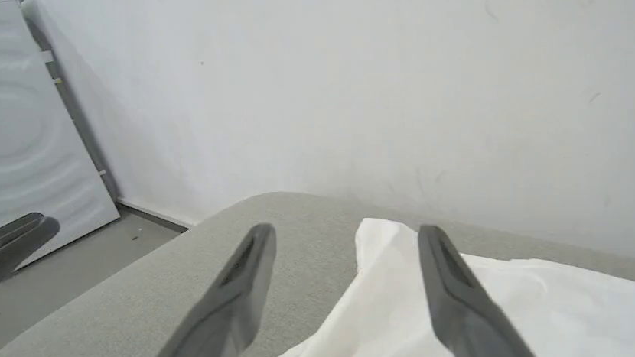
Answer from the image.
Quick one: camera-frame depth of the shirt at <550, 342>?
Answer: Its depth is about 0.248 metres.
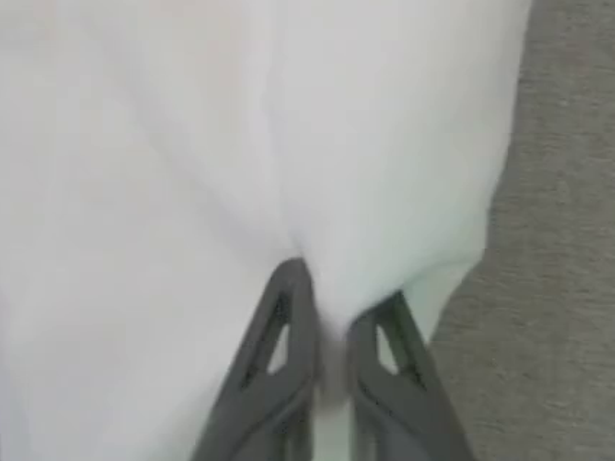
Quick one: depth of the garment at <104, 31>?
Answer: Its depth is about 0.132 metres.
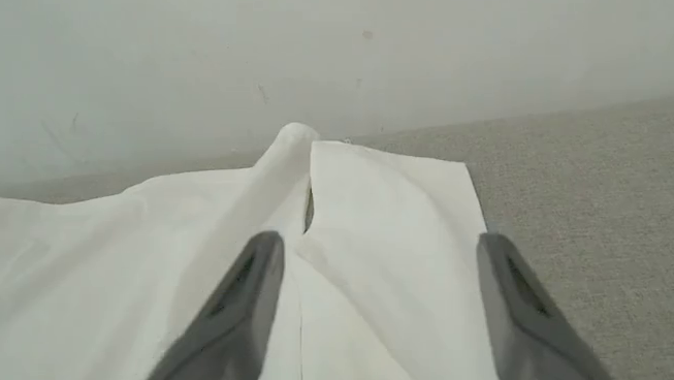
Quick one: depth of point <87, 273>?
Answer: Its depth is about 0.333 metres.
